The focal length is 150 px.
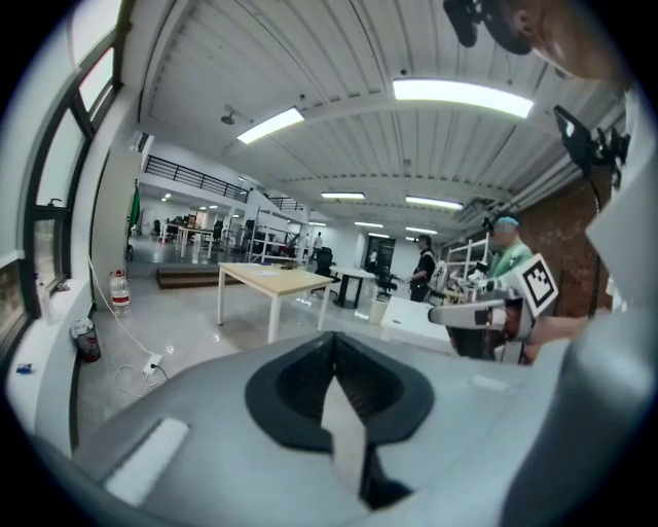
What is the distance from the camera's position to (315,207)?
17.200 ft

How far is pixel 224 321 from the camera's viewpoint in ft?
5.48

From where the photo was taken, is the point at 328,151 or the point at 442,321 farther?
the point at 328,151

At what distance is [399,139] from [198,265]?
4503 millimetres

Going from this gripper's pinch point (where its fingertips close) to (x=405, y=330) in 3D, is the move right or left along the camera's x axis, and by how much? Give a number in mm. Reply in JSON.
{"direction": "right", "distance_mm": 427}

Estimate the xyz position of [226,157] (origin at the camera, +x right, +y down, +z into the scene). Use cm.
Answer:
(-234.8, -218.8, 274.2)

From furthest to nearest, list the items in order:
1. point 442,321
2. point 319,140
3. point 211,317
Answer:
point 319,140, point 211,317, point 442,321

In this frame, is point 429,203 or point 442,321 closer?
point 442,321

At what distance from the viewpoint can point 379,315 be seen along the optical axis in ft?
8.32

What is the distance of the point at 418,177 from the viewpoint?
8.898 feet

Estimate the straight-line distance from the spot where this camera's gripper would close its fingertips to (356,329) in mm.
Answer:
2429

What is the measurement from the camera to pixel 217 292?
2450 millimetres

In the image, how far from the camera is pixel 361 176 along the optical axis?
10.756 feet

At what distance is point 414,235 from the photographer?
17.061ft

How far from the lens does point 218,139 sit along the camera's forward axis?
2211 millimetres

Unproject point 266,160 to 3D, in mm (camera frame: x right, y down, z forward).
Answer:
(-1487, -2205, 3098)

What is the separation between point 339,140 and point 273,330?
2.80 m

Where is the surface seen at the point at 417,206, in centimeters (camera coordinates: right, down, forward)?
(260.9, -145.8, 415.5)

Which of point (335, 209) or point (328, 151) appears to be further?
point (335, 209)

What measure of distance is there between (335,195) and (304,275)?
2692mm

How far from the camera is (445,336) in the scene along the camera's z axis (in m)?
0.73

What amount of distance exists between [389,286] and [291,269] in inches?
124.49

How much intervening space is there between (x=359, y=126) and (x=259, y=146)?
2031mm

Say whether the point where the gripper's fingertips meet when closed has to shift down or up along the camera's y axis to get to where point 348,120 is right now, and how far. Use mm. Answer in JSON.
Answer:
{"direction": "up", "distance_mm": 1906}

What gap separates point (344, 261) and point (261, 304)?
3.63 meters

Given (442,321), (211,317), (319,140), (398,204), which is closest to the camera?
(442,321)

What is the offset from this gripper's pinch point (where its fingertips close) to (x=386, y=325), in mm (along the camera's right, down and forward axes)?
(323, 372, 737)
